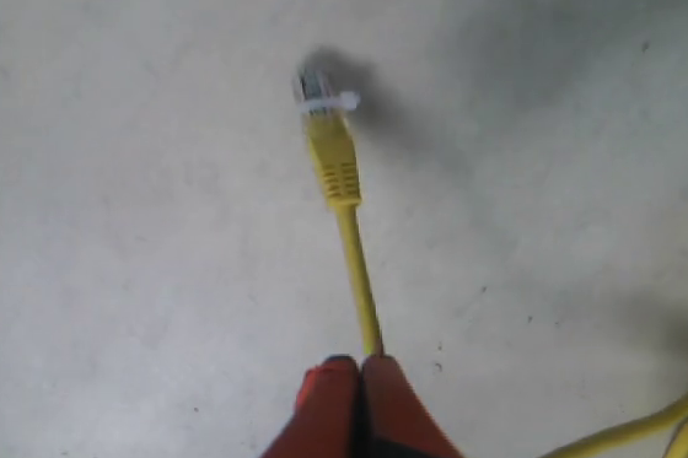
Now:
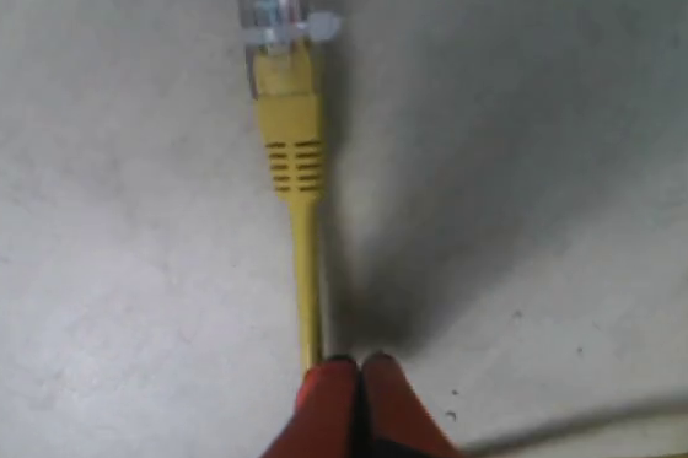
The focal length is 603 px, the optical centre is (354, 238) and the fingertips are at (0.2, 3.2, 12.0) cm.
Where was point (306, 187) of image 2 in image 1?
[351, 191]
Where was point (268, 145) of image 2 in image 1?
[322, 168]
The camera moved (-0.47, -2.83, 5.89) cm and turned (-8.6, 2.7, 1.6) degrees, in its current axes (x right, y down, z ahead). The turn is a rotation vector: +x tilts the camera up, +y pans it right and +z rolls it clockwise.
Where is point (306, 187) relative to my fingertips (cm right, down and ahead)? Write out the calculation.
In image 1: (351, 191)
Lens distortion: small
With the camera's turn undone = (351, 191) rotated by (8.6, -2.7, -1.6) degrees = (319, 99)
Disparity in y = 99 - 187 = -88 px
Pixels from centre = 99 - 238 = -139 px
Depth = (focal length * move down - pixels from centre * move ahead) / disparity = (603 * (-2.83) - (-139) * 5.89) / (-88) = (-1706.49 - (-818.71)) / (-88) = -887.78 / (-88) = 10.1 cm
Right of the camera = (x - centre x) * depth / focal length = (306 - 354) * 10.1 / 603 = -0.8 cm
Down from the camera = (y - centre y) * depth / focal length = (187 - 238) * 10.1 / 603 = -0.9 cm
From the fingertips = (right, down, depth) - fingertips = (-0.8, -0.9, 10.1) - (0.2, 3.2, 12.0) = (-1.0, -4.1, -1.9) cm
If I closed now, would that point be between the fingertips? no
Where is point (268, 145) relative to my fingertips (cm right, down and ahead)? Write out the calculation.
In image 1: (322, 168)
Lens distortion: small
With the camera's turn undone = (322, 168) rotated by (8.6, -2.7, -1.6) degrees = (289, 75)
Disparity in y = 75 - 145 = -70 px
Pixels from centre = 75 - 238 = -163 px
Depth = (focal length * move down - pixels from centre * move ahead) / disparity = (603 * (-2.83) - (-163) * 5.89) / (-70) = (-1706.49 - (-960.07)) / (-70) = -746.42 / (-70) = 10.7 cm
Right of the camera = (x - centre x) * depth / focal length = (268 - 354) * 10.7 / 603 = -1.5 cm
Down from the camera = (y - centre y) * depth / focal length = (145 - 238) * 10.7 / 603 = -1.7 cm
From the fingertips = (right, down, depth) - fingertips = (-1.5, -1.7, 10.7) - (0.2, 3.2, 12.0) = (-1.7, -4.9, -1.3) cm
If I closed now, would that point be between the fingertips? no
